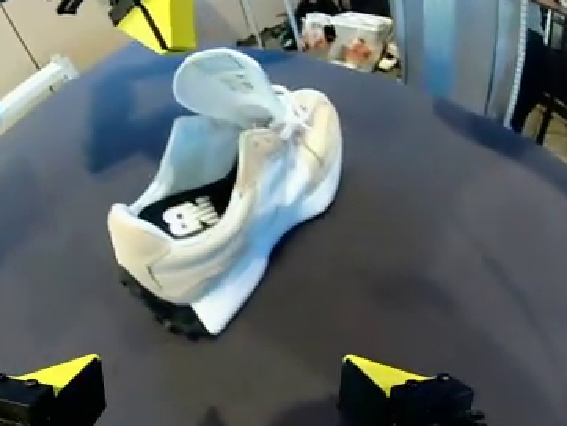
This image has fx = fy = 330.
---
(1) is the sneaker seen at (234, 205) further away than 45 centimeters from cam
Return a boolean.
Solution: False
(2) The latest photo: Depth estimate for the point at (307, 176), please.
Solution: Around 29.1 centimeters
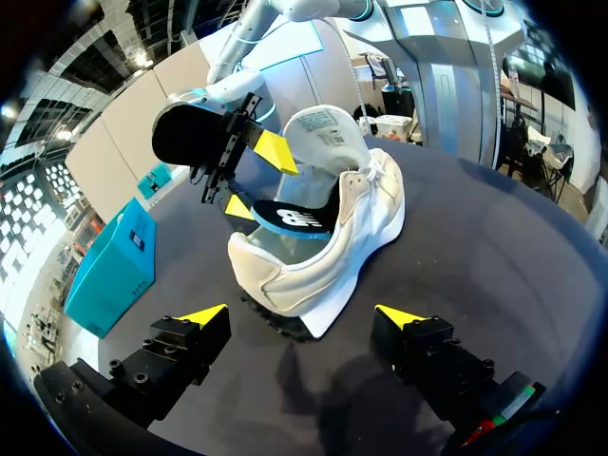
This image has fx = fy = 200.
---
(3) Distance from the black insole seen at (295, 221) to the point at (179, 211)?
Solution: Around 57.9 centimeters
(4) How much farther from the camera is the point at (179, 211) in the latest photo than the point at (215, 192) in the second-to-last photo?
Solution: 29.1 centimeters
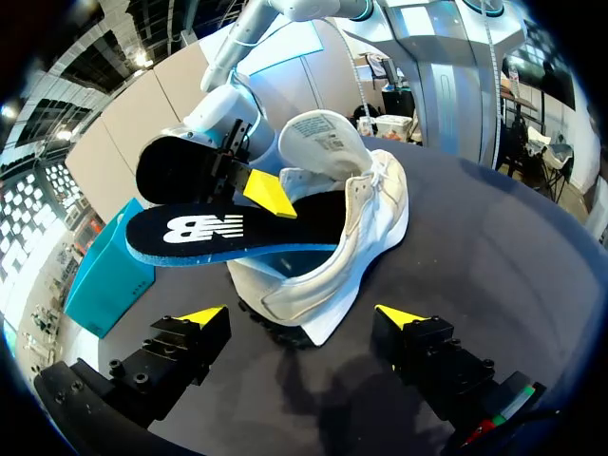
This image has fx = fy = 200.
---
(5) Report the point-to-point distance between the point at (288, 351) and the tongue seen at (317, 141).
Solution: Around 21.5 centimeters
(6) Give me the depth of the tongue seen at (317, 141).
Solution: Around 18.0 centimeters
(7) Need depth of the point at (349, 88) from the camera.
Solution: Around 214.3 centimeters
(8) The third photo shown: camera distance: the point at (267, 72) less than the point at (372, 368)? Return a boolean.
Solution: False
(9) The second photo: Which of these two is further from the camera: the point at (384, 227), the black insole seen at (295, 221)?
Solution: The point at (384, 227)
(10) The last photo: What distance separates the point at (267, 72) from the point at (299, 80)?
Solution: Around 39.1 centimeters
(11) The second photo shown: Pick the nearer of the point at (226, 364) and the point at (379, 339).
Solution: The point at (379, 339)
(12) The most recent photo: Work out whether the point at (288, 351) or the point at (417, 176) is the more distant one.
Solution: The point at (417, 176)
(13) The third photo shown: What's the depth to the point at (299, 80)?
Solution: Around 181.2 centimeters
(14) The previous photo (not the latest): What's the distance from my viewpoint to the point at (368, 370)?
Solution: Around 14.6 centimeters
